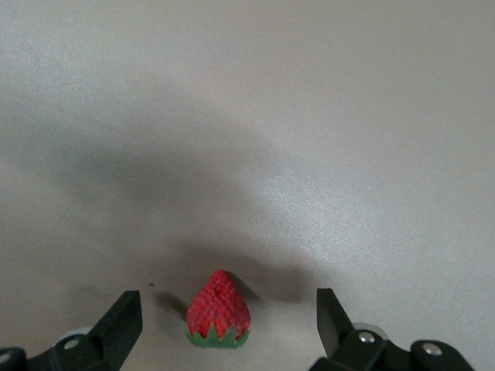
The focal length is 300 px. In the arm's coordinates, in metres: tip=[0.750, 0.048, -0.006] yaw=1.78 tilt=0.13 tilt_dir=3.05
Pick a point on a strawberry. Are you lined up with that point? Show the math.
Strawberry: at (217, 317)
Spot straight below the gripper: (229, 295)
Offset right in the picture ≈ -0.005 m
Offset up in the picture ≈ -0.001 m
Picture right, in the arm's axes = (cos(yaw), sin(yaw)) = (cos(1.78), sin(1.78)) = (-0.208, 0.978)
Picture up, in the arm's axes = (-sin(yaw), cos(yaw)) = (-0.978, -0.208)
Move = offset right × picture right + offset up × picture up = -0.005 × (-0.208, 0.978) + (-0.001) × (-0.978, -0.208) = (0.002, -0.005) m
Goal = tip + move = (0.750, 0.048) + (0.002, -0.005) = (0.752, 0.043) m
Length of the move = √(0.002² + (-0.005)²) = 0.005 m
Lined up (within 0.02 m)? 0.005 < 0.02, so yes
